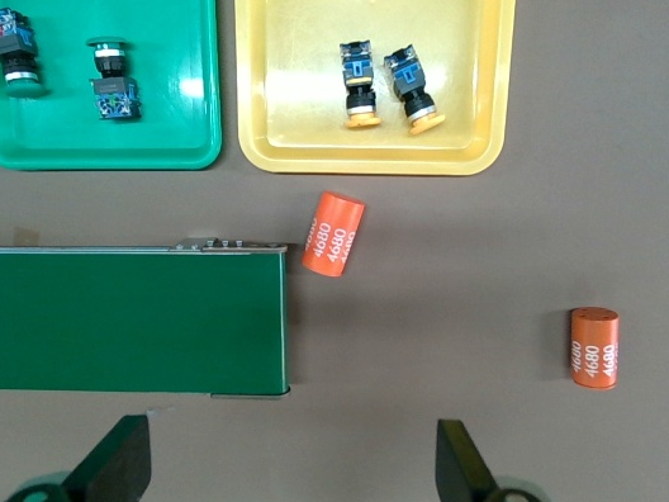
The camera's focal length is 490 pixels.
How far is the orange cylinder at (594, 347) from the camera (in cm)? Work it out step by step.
True size ≈ 8.8 cm
Opposite edges: (593, 388), (596, 307)
Size in the image = √((596 - 593)² + (388 - 307)²) = 81 px
Distance from the camera = focal length × true size / size in the image = 490 × 8.8 / 81 = 53.2 cm
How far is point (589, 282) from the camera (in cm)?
54.0
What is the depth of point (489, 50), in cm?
48.2
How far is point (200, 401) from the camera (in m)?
0.589
